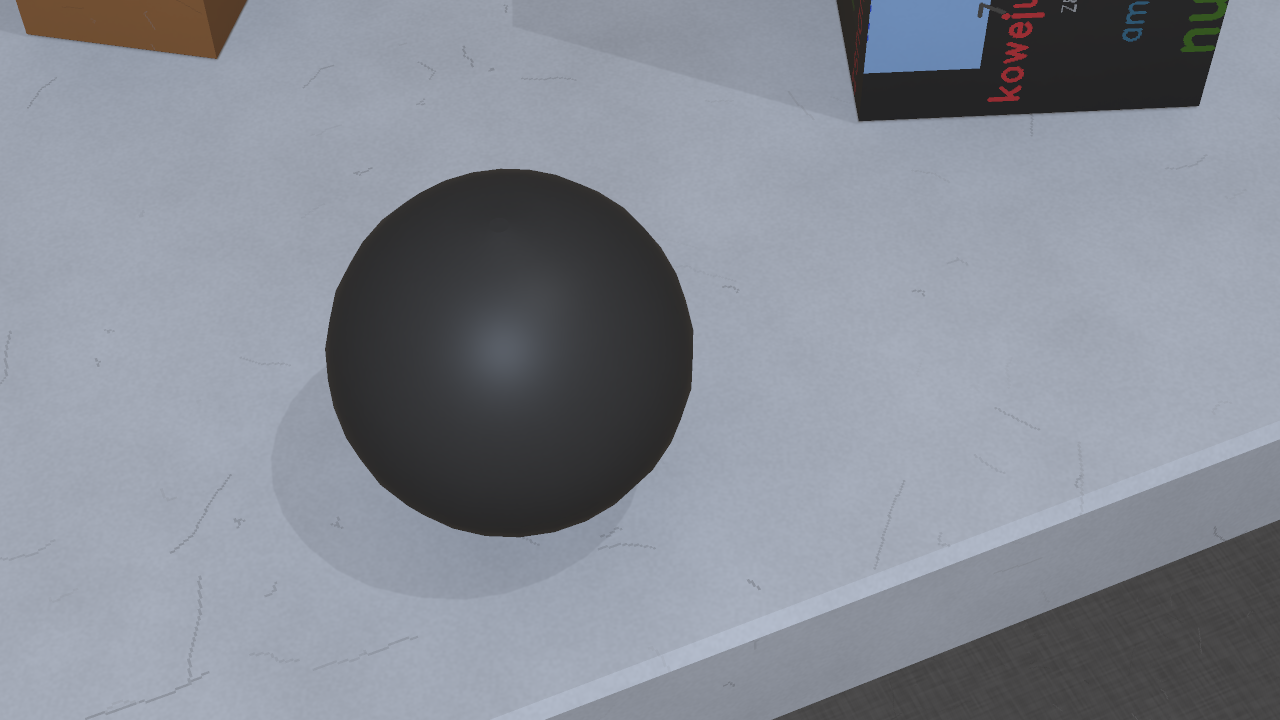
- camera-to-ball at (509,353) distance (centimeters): 25.4
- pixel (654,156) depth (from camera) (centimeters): 34.5
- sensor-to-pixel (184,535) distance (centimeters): 29.3
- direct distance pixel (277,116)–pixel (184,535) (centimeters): 9.3
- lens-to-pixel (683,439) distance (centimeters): 30.4
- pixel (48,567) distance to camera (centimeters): 28.9
